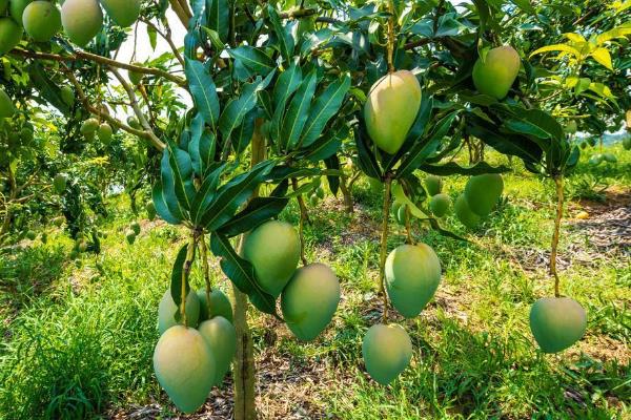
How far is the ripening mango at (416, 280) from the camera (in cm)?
77.0
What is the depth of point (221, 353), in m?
0.68
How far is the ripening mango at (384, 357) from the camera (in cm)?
79.9
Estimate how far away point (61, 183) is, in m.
2.30
